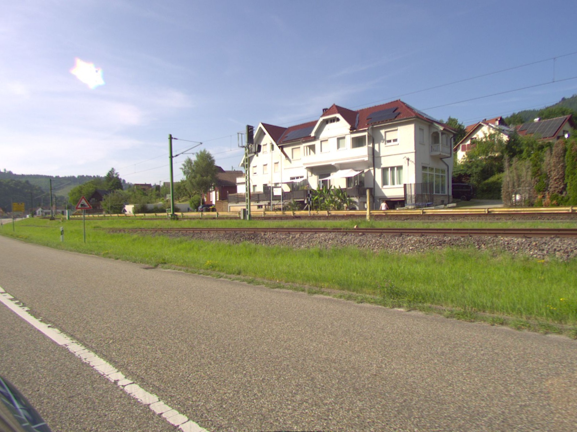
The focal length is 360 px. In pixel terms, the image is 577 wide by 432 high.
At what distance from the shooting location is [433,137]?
38112 millimetres

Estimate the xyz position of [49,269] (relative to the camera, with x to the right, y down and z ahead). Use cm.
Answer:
(-769, 168, 1175)

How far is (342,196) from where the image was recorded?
36141 mm

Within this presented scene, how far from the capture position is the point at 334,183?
40622mm

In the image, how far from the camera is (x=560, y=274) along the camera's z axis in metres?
6.87

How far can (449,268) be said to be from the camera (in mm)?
7636

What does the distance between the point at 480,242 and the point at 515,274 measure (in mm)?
2255

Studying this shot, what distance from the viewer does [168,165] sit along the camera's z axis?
107 feet

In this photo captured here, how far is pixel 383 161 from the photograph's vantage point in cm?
3617

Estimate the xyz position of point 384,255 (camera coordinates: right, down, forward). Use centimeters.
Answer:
(271, 107, 1008)

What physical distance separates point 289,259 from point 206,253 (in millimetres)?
4173

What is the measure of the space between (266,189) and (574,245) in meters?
38.5

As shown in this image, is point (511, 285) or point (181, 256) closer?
point (511, 285)

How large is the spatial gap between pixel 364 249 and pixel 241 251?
200 inches

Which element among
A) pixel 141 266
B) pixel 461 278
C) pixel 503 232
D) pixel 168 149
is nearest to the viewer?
pixel 461 278

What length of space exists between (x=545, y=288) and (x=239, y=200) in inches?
1719

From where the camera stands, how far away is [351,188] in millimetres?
39532

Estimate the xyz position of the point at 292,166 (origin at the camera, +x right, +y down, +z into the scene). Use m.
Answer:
(0.47, -6.06, 45.10)

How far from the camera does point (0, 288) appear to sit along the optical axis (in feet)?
27.4

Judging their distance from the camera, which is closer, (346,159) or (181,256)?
(181,256)

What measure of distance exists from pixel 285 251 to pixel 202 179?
55.6m

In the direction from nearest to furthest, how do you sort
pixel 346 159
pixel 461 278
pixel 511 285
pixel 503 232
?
pixel 511 285 → pixel 461 278 → pixel 503 232 → pixel 346 159

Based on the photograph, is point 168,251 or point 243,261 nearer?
point 243,261
